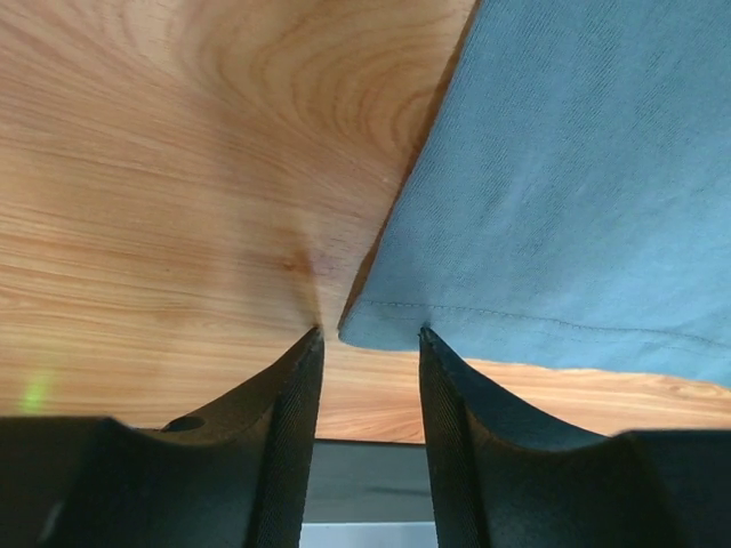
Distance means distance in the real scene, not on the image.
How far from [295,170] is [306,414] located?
0.190 ft

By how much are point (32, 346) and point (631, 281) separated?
19.1 centimetres

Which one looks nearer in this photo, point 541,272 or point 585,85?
point 585,85

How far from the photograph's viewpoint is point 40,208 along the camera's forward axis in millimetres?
102

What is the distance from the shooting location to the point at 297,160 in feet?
0.325

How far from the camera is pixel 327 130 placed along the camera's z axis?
0.094m

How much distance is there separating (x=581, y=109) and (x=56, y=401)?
196 millimetres

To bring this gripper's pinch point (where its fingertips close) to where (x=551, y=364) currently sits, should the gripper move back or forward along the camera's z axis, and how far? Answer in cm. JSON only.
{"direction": "forward", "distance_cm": 2.9}

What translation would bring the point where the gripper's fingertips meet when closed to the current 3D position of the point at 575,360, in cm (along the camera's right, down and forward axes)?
(8.1, 1.3, 2.7)

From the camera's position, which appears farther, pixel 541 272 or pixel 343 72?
pixel 541 272

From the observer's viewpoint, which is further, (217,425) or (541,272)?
(541,272)

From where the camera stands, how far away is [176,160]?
96 mm

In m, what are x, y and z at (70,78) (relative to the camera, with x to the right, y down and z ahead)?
(-0.056, -0.037, 0.081)

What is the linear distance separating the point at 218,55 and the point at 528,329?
12.7cm

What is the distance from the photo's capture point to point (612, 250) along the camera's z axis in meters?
0.129

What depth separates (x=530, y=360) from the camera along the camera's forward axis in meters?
0.173

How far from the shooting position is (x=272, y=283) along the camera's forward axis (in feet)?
0.420

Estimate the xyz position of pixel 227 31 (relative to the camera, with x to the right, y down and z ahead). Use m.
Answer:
(-0.026, -0.044, 0.078)

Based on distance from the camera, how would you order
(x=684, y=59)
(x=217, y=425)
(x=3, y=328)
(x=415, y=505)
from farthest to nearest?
(x=415, y=505) > (x=3, y=328) > (x=684, y=59) > (x=217, y=425)

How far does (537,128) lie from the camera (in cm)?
9.7

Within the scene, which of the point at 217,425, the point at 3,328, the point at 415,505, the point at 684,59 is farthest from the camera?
the point at 415,505

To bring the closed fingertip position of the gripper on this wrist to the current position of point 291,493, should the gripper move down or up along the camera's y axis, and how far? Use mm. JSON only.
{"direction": "down", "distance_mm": 24}

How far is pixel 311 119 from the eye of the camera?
0.092 metres

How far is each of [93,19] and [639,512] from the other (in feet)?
0.328

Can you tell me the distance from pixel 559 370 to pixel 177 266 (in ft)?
0.491

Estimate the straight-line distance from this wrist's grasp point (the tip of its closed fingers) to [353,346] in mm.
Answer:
10

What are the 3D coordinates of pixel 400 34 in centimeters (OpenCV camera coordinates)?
(0.5, -4.5, 8.1)
